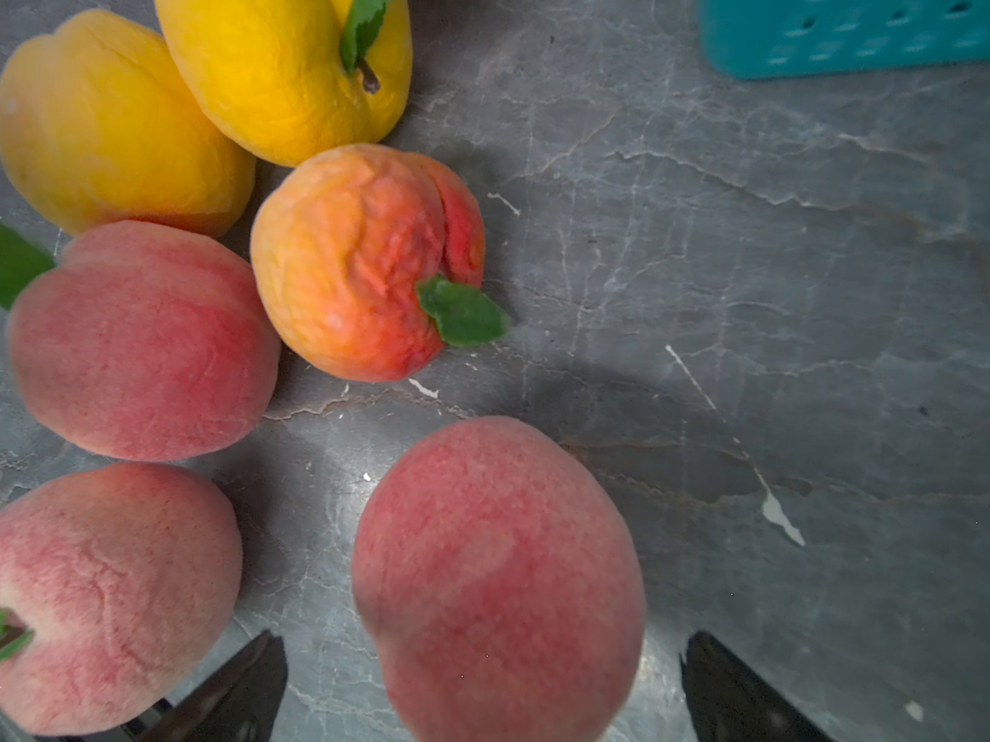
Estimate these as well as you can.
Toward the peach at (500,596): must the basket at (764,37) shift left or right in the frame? left
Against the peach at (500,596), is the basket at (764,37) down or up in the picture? up
